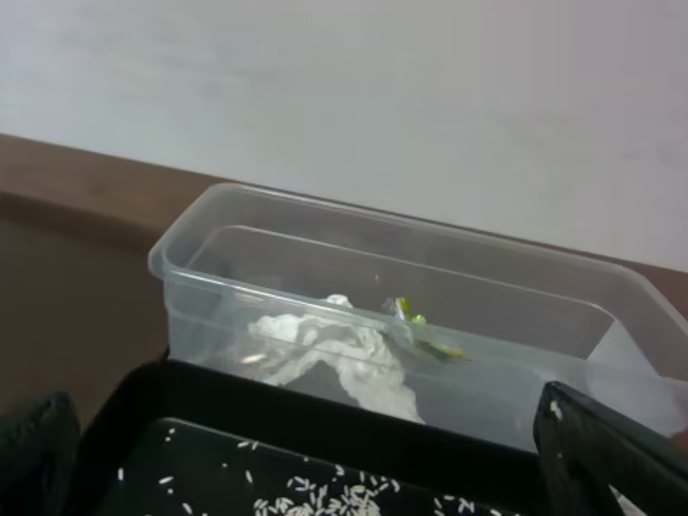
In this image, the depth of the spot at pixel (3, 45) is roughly 55.9 centimeters.
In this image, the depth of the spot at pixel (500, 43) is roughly 51.2 centimeters.
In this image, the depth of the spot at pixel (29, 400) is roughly 26.3 centimeters.
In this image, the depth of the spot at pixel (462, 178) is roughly 58.7 centimeters.
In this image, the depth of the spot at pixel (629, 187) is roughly 57.3 centimeters.
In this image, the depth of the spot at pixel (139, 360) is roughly 30.8 centimeters.
